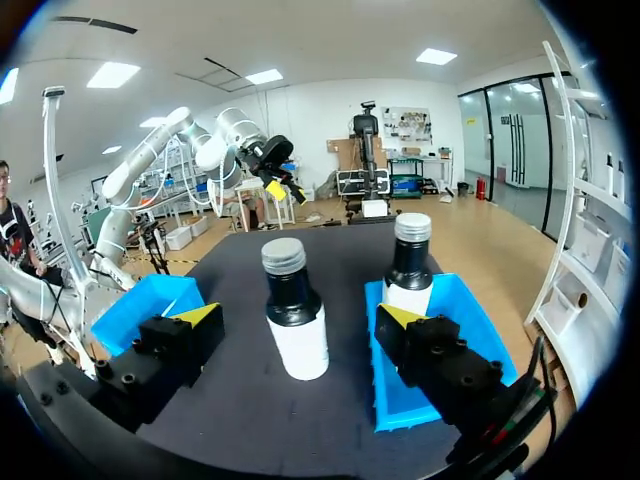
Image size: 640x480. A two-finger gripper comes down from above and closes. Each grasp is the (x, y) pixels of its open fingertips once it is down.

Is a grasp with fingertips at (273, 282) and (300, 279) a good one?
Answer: No

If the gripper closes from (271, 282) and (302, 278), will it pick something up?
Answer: No

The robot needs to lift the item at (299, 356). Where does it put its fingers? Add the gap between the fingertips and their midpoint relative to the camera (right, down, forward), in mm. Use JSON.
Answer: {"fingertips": [[251, 274], [324, 276]], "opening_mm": 74, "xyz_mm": [-21, 40, 201]}

